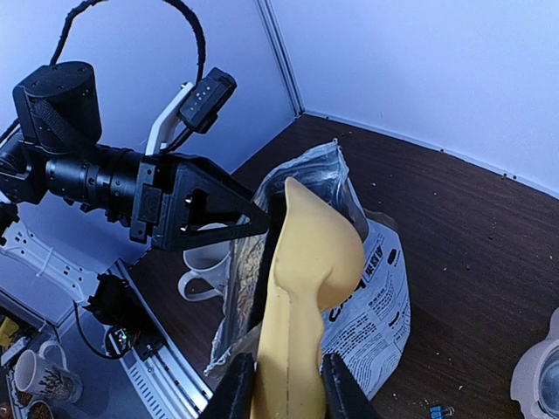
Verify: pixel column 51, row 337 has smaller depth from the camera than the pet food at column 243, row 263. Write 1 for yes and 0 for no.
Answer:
0
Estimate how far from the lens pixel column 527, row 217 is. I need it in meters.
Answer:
0.459 m.
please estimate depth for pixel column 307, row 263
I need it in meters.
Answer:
0.123 m.
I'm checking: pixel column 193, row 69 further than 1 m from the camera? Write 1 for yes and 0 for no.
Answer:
0
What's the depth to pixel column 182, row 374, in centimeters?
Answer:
45.9 cm.
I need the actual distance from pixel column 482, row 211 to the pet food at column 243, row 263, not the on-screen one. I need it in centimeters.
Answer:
51.2 cm.
